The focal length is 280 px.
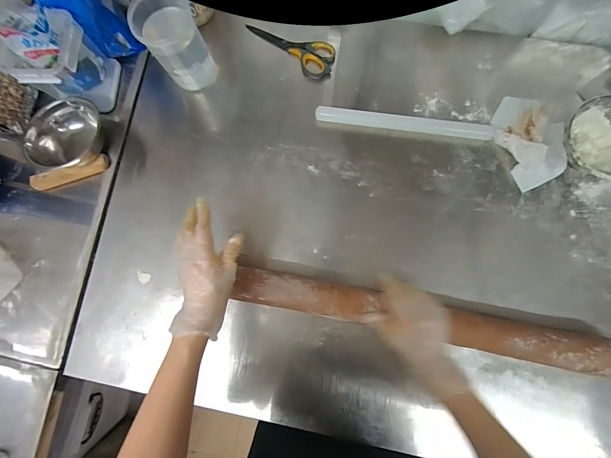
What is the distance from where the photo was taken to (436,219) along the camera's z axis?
1.683 ft

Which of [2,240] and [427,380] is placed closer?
[427,380]

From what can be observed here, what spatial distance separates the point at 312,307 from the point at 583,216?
513 millimetres

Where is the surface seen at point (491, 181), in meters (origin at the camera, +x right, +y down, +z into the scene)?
(0.343, -0.088, 0.520)

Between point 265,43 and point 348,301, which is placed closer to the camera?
point 348,301

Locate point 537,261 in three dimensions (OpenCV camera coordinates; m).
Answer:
(0.419, 0.059, 0.509)

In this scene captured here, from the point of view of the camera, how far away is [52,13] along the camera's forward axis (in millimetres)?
467

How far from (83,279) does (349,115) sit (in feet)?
1.940

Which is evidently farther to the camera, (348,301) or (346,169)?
(346,169)

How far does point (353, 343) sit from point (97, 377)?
0.470m

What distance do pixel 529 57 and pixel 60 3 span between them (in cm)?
86.0

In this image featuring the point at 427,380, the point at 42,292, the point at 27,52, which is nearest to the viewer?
the point at 427,380

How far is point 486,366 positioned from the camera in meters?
0.490

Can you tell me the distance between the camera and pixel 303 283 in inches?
18.71

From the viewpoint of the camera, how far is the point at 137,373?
0.521m

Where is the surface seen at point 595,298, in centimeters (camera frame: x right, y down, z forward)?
(51.0, 12.3, 49.5)

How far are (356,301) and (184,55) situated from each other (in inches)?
20.44

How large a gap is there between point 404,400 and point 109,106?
2.568 ft

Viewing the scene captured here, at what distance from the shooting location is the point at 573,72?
579mm

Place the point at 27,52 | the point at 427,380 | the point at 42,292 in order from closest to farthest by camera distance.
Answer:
the point at 427,380, the point at 27,52, the point at 42,292

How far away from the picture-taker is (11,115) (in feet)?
1.743

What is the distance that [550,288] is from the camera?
502mm

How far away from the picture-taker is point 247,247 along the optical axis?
0.642m
